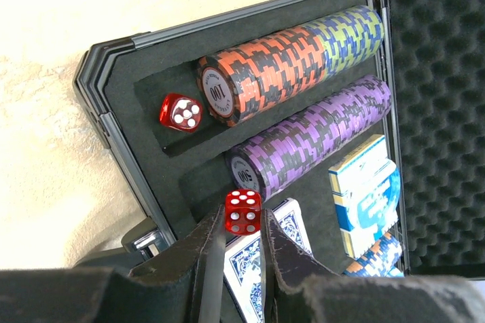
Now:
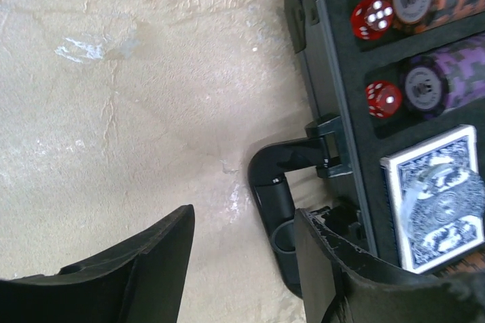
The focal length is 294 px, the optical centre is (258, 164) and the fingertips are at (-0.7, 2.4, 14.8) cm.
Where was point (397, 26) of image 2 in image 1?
[213, 114]
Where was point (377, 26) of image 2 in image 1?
[186, 125]
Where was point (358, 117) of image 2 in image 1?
[179, 222]
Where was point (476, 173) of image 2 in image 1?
[306, 237]
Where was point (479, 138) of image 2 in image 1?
[304, 207]
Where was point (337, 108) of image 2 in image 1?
[154, 219]
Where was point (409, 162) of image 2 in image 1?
[242, 251]
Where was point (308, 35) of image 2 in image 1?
[108, 140]
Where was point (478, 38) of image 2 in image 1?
[288, 124]
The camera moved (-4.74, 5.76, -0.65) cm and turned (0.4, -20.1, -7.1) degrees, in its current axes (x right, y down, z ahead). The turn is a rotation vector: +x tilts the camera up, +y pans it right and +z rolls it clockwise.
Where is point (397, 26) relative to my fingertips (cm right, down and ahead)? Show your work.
Match in image 1: (213, 114)
Lens distortion: small
Without the rotation = (213, 114) rotated by (-0.4, 20.1, 7.1) degrees = (324, 117)
Shift in y = 117 - 26 = 91 px
Pixels from centre = 117 - 164 = -47 px
Depth = (focal length · move down - pixels from centre · move ahead) / shift = (294 · 5.76 - (-47) · (-0.65)) / 91 = (1693.44 - 30.55) / 91 = 1662.89 / 91 = 18.3 cm
Right of the camera ≈ 8.7 cm
Down from the camera ≈ -8.7 cm
Offset = (right, down, depth) - fingertips = (8.7, -8.7, 18.3) - (-0.7, 2.4, 14.8) = (9.4, -11.1, 3.5) cm
Between the fingers? no
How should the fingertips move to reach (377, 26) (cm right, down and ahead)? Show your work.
Match in image 1: (186, 125)
Lens distortion: small
Without the rotation = (186, 125) rotated by (-0.4, 20.1, 7.1) degrees = (296, 126)
Shift in y = 126 - 26 = 100 px
Pixels from centre = 126 - 164 = -38 px
Depth = (focal length · move down - pixels from centre · move ahead) / shift = (294 · 5.76 - (-38) · (-0.65)) / 100 = (1693.44 - 24.7) / 100 = 1668.74 / 100 = 16.7 cm
Right of the camera = (x - centre x) · depth / focal length = (377 - 258) · 16.7 / 294 = 6.8 cm
Down from the camera = (y - centre y) · depth / focal length = (26 - 164) · 16.7 / 294 = -7.8 cm
Offset = (right, down, depth) - fingertips = (6.8, -7.8, 16.7) - (-0.7, 2.4, 14.8) = (7.5, -10.2, 1.9) cm
Between the fingers? no
